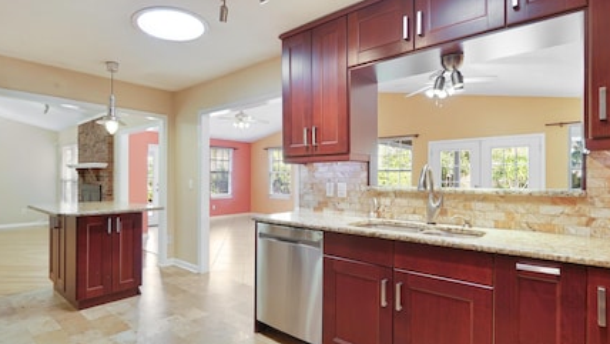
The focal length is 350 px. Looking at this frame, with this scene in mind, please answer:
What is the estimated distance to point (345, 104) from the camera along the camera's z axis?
98.8 inches

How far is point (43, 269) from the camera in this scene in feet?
13.4

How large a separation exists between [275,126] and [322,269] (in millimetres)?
7479

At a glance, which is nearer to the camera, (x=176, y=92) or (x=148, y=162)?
(x=176, y=92)

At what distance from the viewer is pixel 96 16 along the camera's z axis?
240cm

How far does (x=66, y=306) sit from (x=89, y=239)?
664mm

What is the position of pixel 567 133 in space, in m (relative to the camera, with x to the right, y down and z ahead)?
(1.41, -0.21, 2.15)

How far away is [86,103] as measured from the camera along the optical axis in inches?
145

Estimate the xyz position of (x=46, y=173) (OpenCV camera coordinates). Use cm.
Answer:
(-652, 4, 798)

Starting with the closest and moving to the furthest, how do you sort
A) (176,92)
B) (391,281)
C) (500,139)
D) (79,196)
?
1. (391,281)
2. (500,139)
3. (176,92)
4. (79,196)

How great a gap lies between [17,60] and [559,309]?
445 centimetres

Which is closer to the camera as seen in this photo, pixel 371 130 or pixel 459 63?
pixel 459 63

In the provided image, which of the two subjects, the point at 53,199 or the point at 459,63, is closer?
the point at 459,63

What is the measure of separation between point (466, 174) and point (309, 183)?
118 cm

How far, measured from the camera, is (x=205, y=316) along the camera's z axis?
2860 millimetres

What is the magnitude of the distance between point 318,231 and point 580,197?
1.36m

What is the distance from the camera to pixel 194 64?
3549 mm

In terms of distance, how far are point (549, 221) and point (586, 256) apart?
0.59 m

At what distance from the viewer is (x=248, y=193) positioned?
10439 millimetres

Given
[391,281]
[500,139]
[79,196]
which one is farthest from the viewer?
[79,196]

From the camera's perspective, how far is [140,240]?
327cm

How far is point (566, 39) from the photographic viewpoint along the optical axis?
2076 millimetres

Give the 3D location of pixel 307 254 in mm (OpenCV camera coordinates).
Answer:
(-6, 544, 2315)
